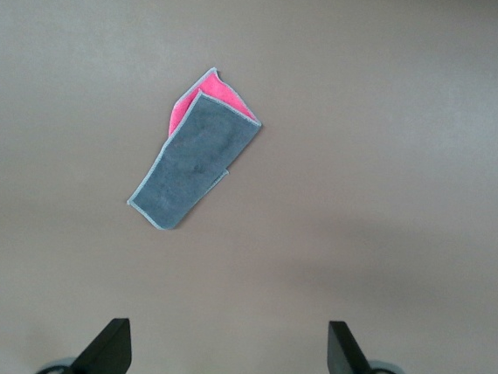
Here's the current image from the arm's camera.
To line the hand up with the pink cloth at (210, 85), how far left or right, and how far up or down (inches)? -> left: 2.1, then up: 8.1
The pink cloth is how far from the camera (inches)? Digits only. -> 21.0
